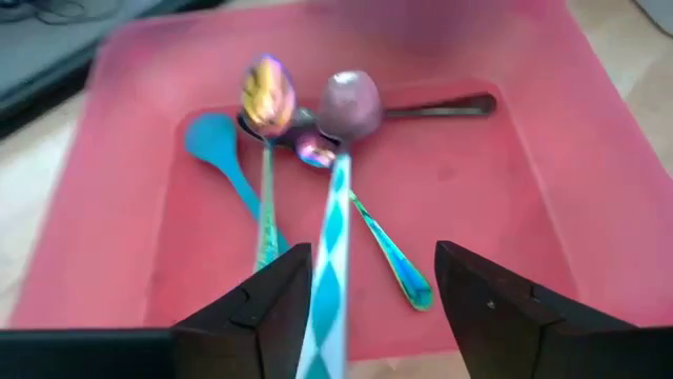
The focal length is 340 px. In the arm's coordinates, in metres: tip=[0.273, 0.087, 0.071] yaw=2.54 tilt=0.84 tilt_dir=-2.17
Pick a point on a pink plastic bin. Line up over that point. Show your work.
Pink plastic bin: at (536, 183)
Going straight down, the gripper lands at: (360, 302)
Gap right in the image ~ 0.111 m
Gap up in the image ~ 0.069 m
Image right, in the arm's axes = (cos(yaw), sin(yaw)) = (cos(2.54), sin(2.54)) = (-0.824, 0.566)
Image up, in the arm's axes = (-sin(yaw), cos(yaw)) = (-0.566, -0.824)
Move = gap right * image right + gap up * image up = 0.111 * (-0.824, 0.566) + 0.069 * (-0.566, -0.824) = (-0.131, 0.006) m
New position = tip + move = (0.273, 0.087) + (-0.131, 0.006) = (0.142, 0.093) m
Distance to move = sqrt((-0.131)**2 + 0.006**2) = 0.131 m
Lined up to begin with (within 0.02 m)? 0.131 >= 0.02, so no
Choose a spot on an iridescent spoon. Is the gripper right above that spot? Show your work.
Iridescent spoon: at (269, 99)
Going straight down, the gripper lands at: (360, 302)
Gap right in the image ~ -0.053 m
Gap up in the image ~ 0.112 m
Image right, in the arm's axes = (cos(yaw), sin(yaw)) = (cos(2.54), sin(2.54)) = (-0.824, 0.566)
Image up, in the arm's axes = (-sin(yaw), cos(yaw)) = (-0.566, -0.824)
Move = gap right * image right + gap up * image up = -0.053 * (-0.824, 0.566) + 0.112 * (-0.566, -0.824) = (-0.020, -0.122) m
New position = tip + move = (0.273, 0.087) + (-0.020, -0.122) = (0.253, -0.035) m
Distance to move = sqrt((-0.020)**2 + (-0.122)**2) = 0.124 m
Lined up (within 0.02 m)? 0.124 >= 0.02, so no
